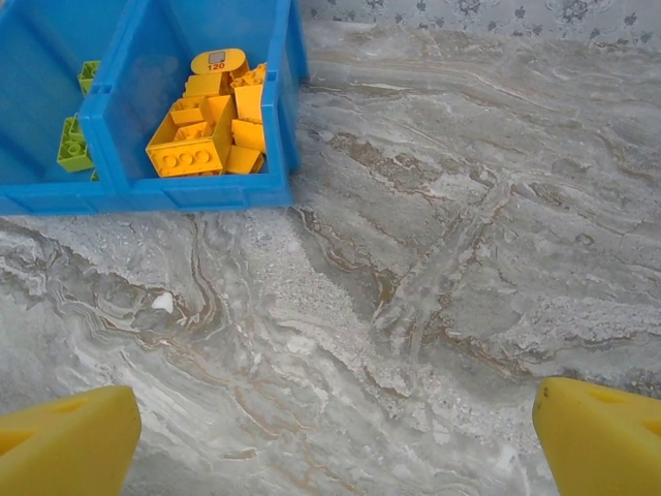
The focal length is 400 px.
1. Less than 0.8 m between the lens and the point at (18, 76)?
yes
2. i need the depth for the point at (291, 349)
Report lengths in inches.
13.1 in
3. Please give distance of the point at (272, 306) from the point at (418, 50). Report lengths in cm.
35.3 cm
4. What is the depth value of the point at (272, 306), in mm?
351 mm
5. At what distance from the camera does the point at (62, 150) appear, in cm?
43.0 cm
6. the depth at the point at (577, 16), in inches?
17.9 in
